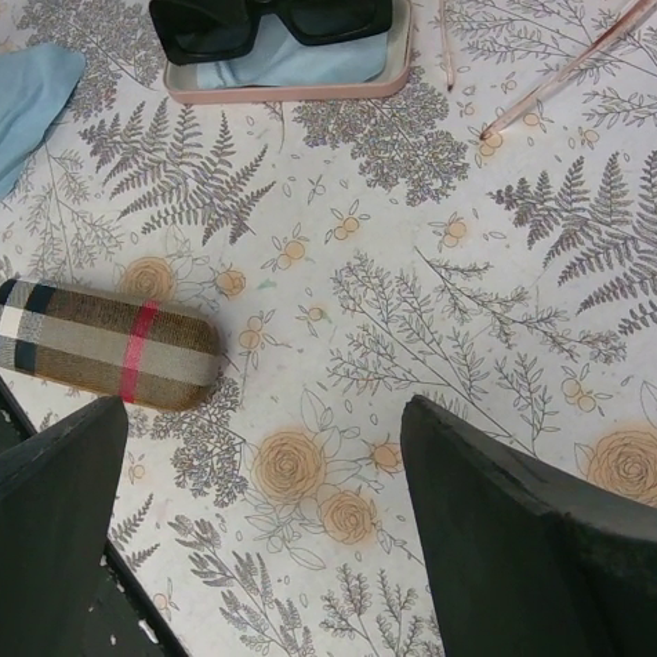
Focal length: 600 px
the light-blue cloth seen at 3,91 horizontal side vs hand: Left.
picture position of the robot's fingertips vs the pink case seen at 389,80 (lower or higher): Lower.
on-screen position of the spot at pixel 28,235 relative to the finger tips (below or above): Above.
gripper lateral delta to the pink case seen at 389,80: Right by 7.9 centimeters.
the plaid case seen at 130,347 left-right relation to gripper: Left.
